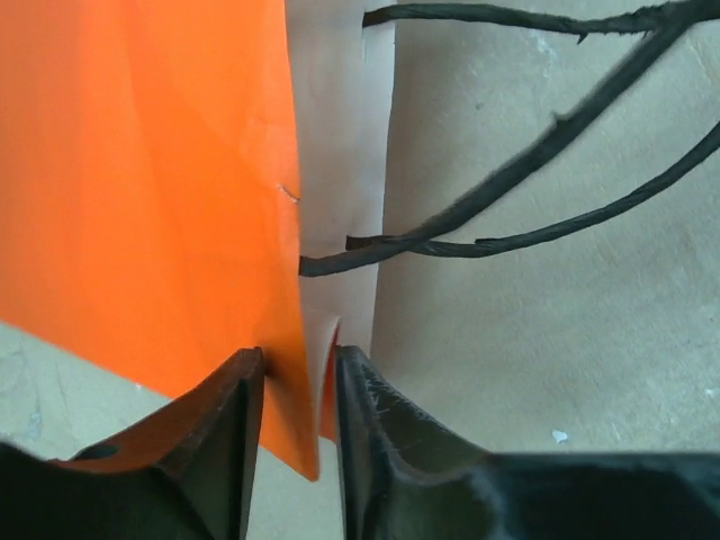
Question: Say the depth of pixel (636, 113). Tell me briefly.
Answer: Roughly 19.2 centimeters from the viewpoint.

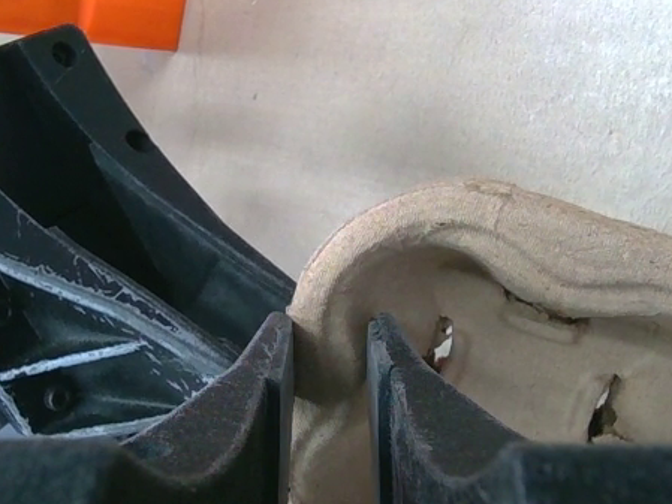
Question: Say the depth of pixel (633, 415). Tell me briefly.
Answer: Roughly 14.9 centimeters from the viewpoint.

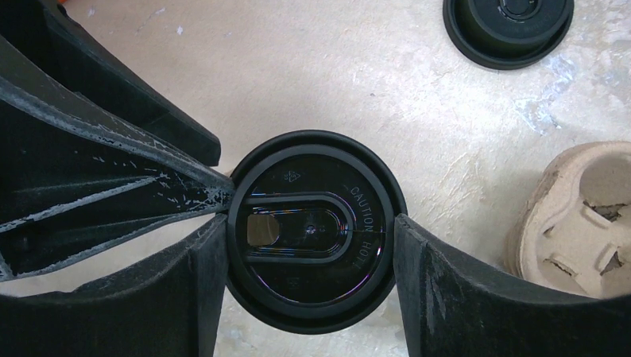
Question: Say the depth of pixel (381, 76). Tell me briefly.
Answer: Roughly 25.4 centimeters from the viewpoint.

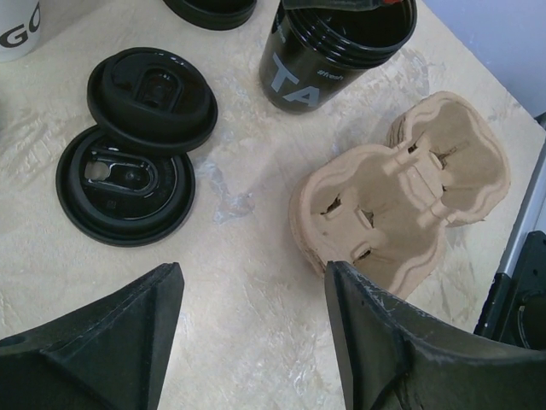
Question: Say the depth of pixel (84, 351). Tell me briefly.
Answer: Roughly 7.4 centimeters from the viewpoint.

